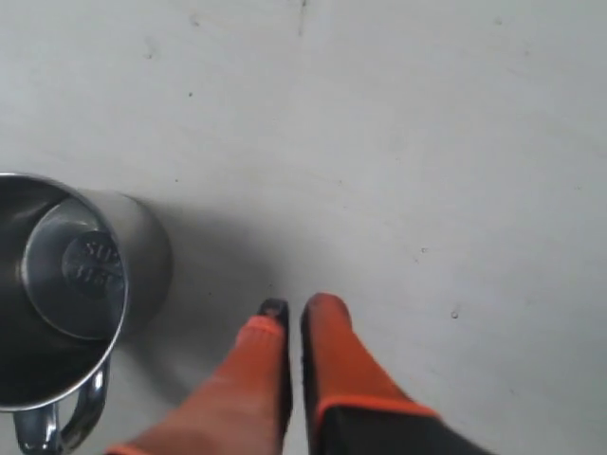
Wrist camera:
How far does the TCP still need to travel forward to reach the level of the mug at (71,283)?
It's 11.1 cm.
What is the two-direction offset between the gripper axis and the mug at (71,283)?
Move 11.6 cm left and 4.9 cm down.
